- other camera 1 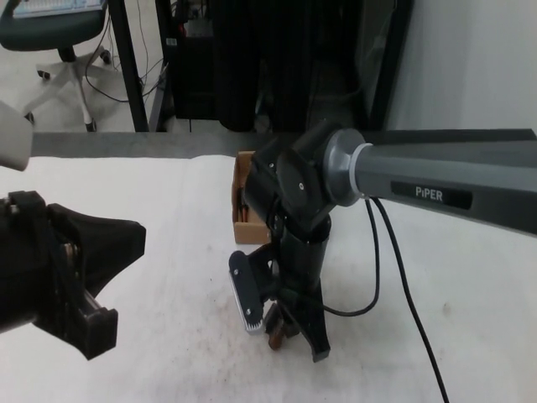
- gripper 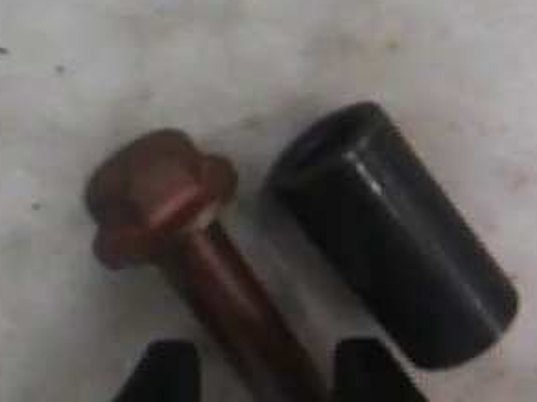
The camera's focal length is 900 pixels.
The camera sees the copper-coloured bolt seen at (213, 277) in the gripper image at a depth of 11 centimeters.
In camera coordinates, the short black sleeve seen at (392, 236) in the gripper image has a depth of 11 centimeters.
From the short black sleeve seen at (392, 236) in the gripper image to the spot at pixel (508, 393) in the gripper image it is 4 centimeters.
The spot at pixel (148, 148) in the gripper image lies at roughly 12 centimeters from the camera.
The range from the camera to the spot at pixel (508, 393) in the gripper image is 14 centimeters.
